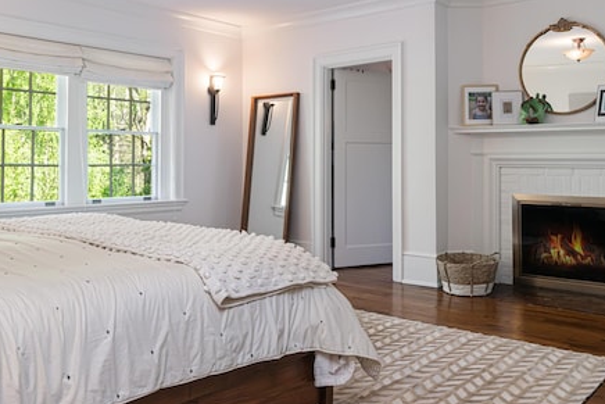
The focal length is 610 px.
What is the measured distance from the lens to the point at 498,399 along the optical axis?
2646 millimetres

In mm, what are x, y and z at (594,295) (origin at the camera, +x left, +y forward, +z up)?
(-2321, 4755, -738)

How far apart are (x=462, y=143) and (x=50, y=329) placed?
4.31 metres

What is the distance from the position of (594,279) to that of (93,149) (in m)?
4.34

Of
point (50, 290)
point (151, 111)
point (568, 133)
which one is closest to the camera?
point (50, 290)

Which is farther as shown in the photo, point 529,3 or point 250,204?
point 250,204

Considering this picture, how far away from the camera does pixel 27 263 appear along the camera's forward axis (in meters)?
2.05

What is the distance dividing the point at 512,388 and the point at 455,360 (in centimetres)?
44

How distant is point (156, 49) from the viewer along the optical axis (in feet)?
18.7

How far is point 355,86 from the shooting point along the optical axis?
6.24m

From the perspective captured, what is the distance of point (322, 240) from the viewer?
5.99m

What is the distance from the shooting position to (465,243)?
17.5ft

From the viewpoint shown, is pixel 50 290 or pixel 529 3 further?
pixel 529 3

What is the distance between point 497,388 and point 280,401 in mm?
1120

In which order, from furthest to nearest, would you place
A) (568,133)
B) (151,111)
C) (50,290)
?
(151,111) → (568,133) → (50,290)

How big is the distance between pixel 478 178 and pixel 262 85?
2432mm

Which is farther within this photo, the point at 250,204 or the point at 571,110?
the point at 250,204

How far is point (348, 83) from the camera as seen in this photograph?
6182 millimetres

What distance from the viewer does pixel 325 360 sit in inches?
92.8

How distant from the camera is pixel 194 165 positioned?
608cm

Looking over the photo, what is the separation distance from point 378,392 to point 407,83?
10.6 feet

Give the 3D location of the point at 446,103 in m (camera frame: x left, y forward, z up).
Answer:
(-1.23, 5.22, 0.84)

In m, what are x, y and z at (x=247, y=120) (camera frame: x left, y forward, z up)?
(0.57, 6.49, 0.86)
